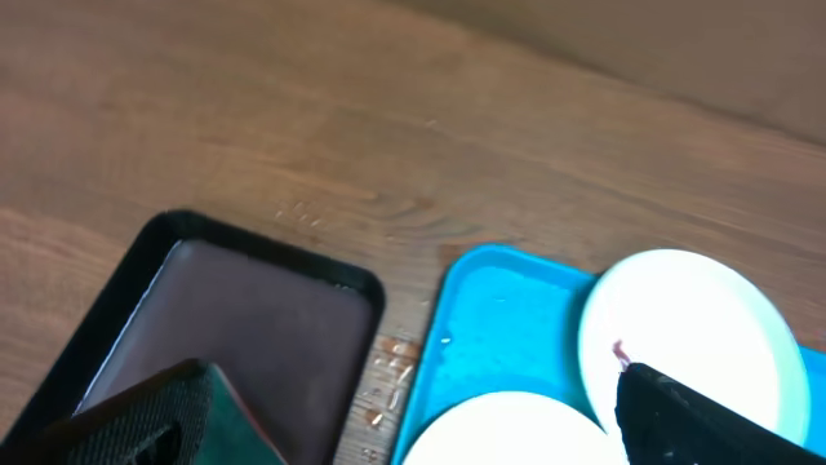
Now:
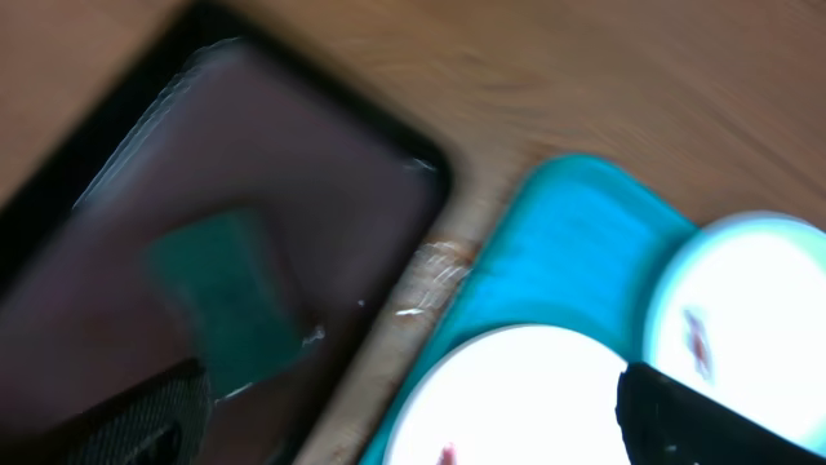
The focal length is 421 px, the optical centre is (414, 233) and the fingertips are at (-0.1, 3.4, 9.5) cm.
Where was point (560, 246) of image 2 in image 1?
[487, 323]
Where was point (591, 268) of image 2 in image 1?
[519, 333]
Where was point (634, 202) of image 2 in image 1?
[536, 271]
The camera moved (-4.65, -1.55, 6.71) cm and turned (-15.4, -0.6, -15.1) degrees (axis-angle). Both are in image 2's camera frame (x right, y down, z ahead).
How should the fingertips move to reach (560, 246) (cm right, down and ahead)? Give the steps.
Same point in image 1: (487, 323)
Lens distortion: small
Without the rotation = (487, 323) rotated by (15.4, 0.6, 15.1) degrees = (479, 226)
Parallax in x = 479 - 560 = -81 px
Pixels from centre = 479 - 414 = 65 px
Depth = (focal length × move right - pixels from centre × move ahead) / parallax = (421 × (-4.65) - 65 × 6.71) / (-81) = (-1957.65 - 436.15) / (-81) = -2393.8 / (-81) = 29.6 cm
Right of the camera = (x - centre x) × depth / focal length = (560 - 414) × 29.6 / 421 = 10.3 cm
Down from the camera = (y - centre y) × depth / focal length = (246 - 233) × 29.6 / 421 = 0.9 cm
Offset = (right, down, depth) - fingertips = (10.3, 0.9, 29.6) - (-0.1, 3.4, 9.5) = (10.4, -2.5, 20.1) cm
Between the fingers? no
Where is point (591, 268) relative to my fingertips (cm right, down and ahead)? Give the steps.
Same point in image 1: (519, 333)
Lens distortion: small
Without the rotation = (519, 333) rotated by (15.4, 0.6, 15.1) degrees = (506, 243)
Parallax in x = 506 - 591 = -85 px
Pixels from centre = 506 - 414 = 92 px
Depth = (focal length × move right - pixels from centre × move ahead) / parallax = (421 × (-4.65) - 92 × 6.71) / (-85) = (-1957.65 - 617.32) / (-85) = -2574.97 / (-85) = 30.3 cm
Right of the camera = (x - centre x) × depth / focal length = (591 - 414) × 30.3 / 421 = 12.7 cm
Down from the camera = (y - centre y) × depth / focal length = (268 - 233) × 30.3 / 421 = 2.5 cm
Offset = (right, down, depth) - fingertips = (12.7, 2.5, 30.3) - (-0.1, 3.4, 9.5) = (12.8, -0.9, 20.8) cm
Between the fingers? no
